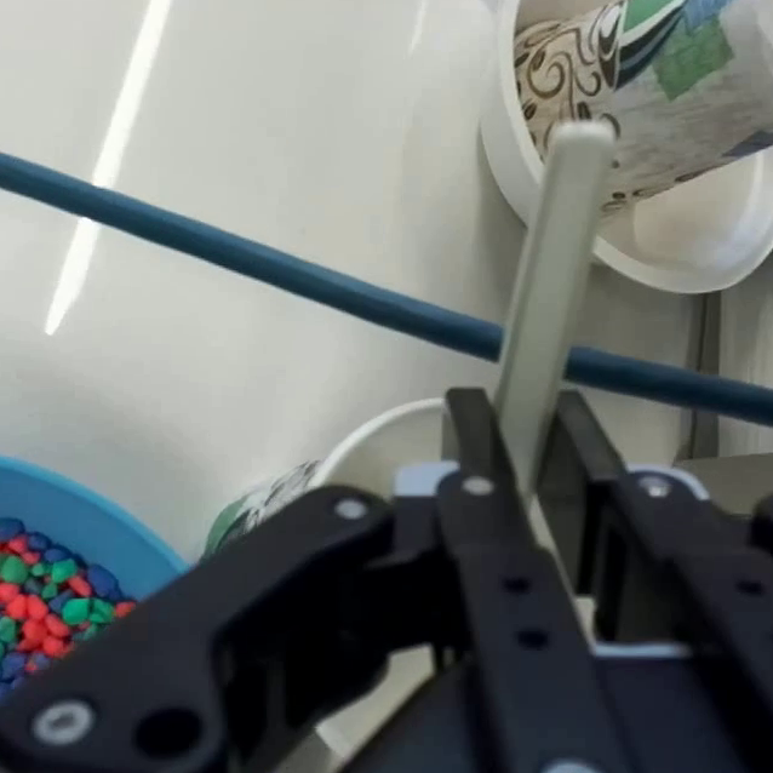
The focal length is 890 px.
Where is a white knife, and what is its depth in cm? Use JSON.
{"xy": [549, 286], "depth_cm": 15.3}
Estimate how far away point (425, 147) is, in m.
0.354
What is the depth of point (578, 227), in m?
0.149
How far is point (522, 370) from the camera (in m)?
0.159
